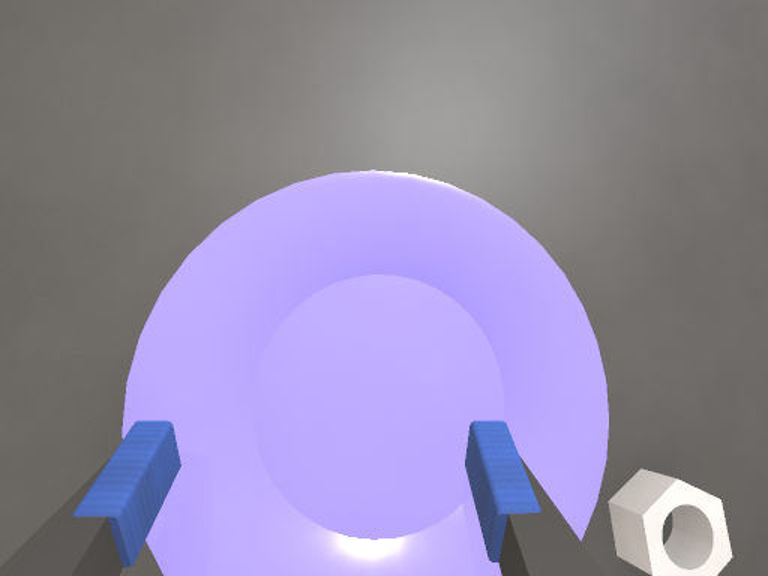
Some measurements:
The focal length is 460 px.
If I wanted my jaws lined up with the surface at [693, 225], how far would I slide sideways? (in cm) 15.1 centimetres to the right
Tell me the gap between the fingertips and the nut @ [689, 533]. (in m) around 0.141 metres
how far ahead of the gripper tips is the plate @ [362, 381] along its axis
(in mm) around 35 millimetres
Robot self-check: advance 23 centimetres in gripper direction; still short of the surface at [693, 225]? no
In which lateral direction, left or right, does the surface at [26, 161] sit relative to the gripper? left
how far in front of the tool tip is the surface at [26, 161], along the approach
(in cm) around 6.2 centimetres
